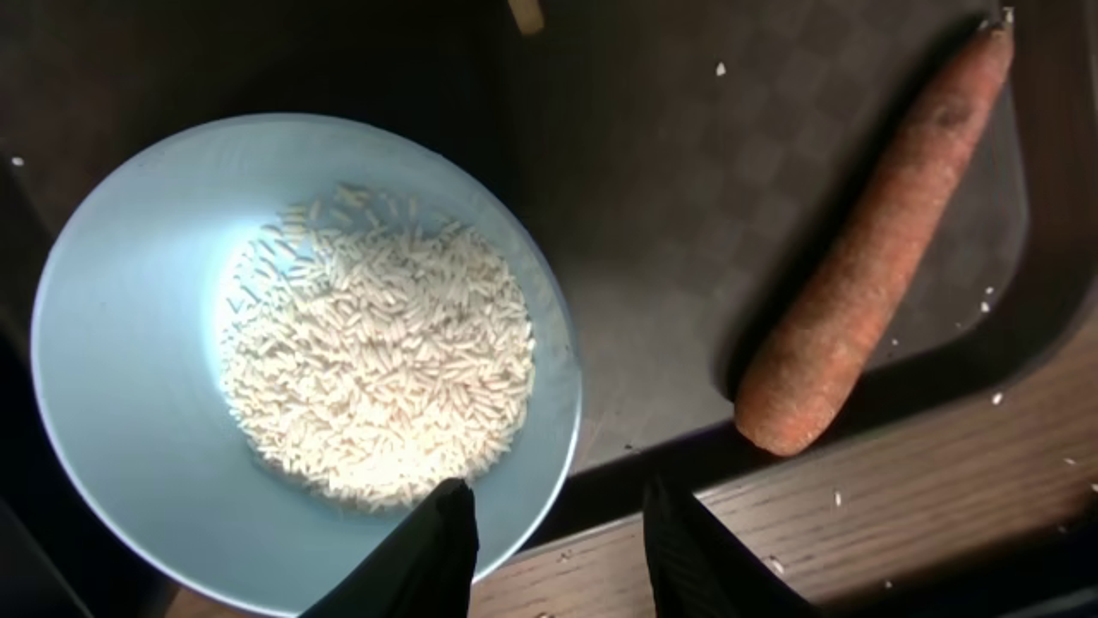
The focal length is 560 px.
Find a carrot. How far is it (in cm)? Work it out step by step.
Location: (802, 375)
Edge pixels: (758, 445), (1013, 38)
Apparent span = √((1013 − 758)² + (445 − 38)²) = 480 px
Physical span ≈ 12.7 cm
Distance from the camera = focal length × physical span / apparent span = 560 × 12.7 / 480 = 14.8 cm
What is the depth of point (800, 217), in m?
0.164
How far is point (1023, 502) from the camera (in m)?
0.194
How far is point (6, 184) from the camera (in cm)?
15.1
